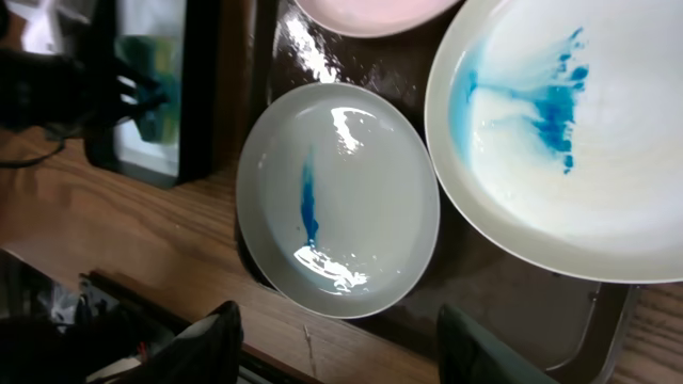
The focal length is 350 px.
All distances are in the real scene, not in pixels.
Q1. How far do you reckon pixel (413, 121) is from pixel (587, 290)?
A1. Estimated: 15.2cm.

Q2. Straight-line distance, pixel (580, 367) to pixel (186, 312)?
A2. Roughly 39.0cm in a straight line.

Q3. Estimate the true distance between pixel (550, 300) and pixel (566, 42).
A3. Around 15.5cm, point to point.

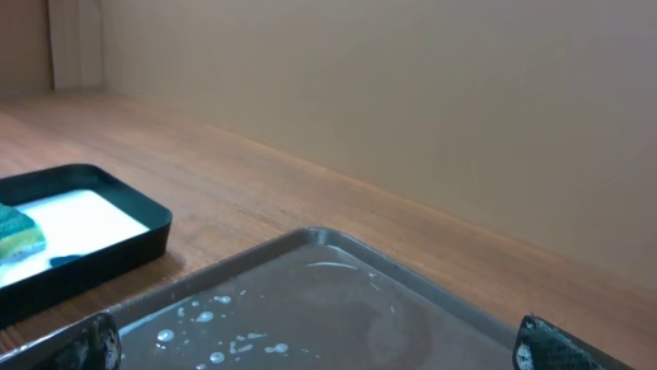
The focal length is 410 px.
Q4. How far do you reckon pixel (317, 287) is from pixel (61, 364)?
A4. Estimated: 34.9cm.

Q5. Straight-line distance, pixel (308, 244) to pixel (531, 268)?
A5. Roughly 28.4cm in a straight line.

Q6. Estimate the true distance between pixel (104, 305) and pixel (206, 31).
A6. Around 59.3cm, point to point.

